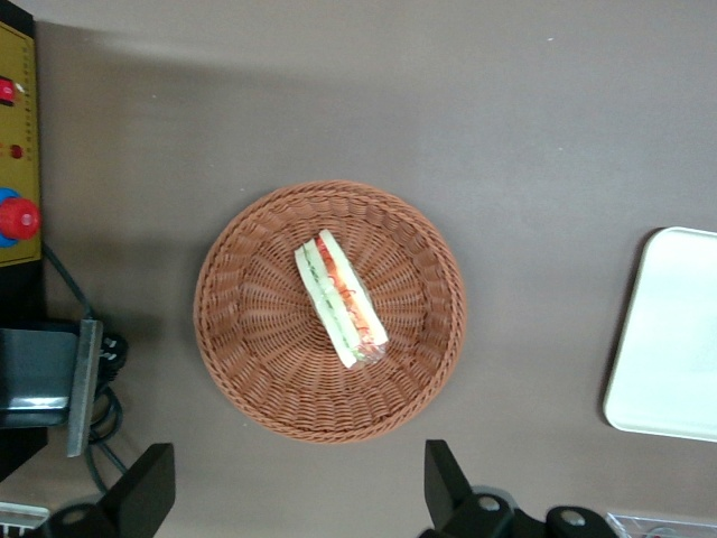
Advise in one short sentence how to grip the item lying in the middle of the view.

Grip it gently across its narrow width so it doesn't get squashed.

The basket at (258, 358) farther than the sandwich at (338, 297) by?

9.8 cm

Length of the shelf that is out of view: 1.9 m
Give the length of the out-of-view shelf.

1.9 m

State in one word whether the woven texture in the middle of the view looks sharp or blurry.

Sharp

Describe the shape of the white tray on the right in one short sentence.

It looks rectangular with rounded corners.

